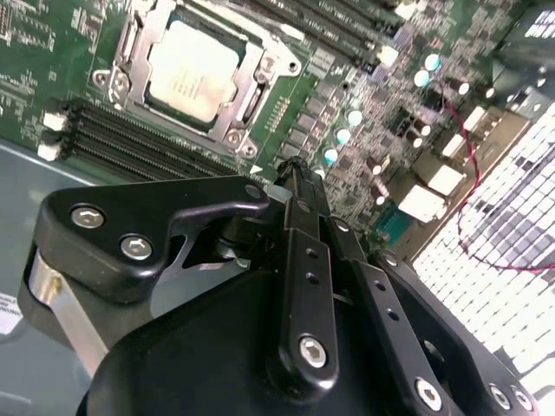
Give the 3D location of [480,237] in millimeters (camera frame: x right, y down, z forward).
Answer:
(159, 25, 266)

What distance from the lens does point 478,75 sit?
0.195 metres

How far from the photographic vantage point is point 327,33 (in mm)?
183

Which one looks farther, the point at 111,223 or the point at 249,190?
the point at 249,190

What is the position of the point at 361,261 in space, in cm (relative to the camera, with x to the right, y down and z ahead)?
(2.7, 1.8, 11.1)

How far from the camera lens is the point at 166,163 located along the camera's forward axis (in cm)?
21.9

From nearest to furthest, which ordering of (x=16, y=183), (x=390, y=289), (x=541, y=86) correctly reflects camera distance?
(x=390, y=289), (x=541, y=86), (x=16, y=183)

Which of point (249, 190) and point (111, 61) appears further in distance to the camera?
point (111, 61)

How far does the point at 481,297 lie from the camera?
15.7 centimetres

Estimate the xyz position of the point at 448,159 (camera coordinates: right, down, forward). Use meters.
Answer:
(0.102, -0.027, 0.202)

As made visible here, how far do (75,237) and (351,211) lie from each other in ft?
0.636

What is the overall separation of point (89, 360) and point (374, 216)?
0.203 meters

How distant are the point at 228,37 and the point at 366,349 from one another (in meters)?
0.167

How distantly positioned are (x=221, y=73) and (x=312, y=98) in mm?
52

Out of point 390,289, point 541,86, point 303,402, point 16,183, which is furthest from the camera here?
point 16,183

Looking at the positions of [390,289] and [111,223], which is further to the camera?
[390,289]

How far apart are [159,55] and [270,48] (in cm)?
6.0

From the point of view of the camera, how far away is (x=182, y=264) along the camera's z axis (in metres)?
0.103

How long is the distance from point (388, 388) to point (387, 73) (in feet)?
0.568

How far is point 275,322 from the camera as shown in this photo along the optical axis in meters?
0.072

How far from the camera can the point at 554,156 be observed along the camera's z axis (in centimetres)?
23.3

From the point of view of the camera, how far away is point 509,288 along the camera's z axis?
146mm

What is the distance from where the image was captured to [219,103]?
0.196 metres
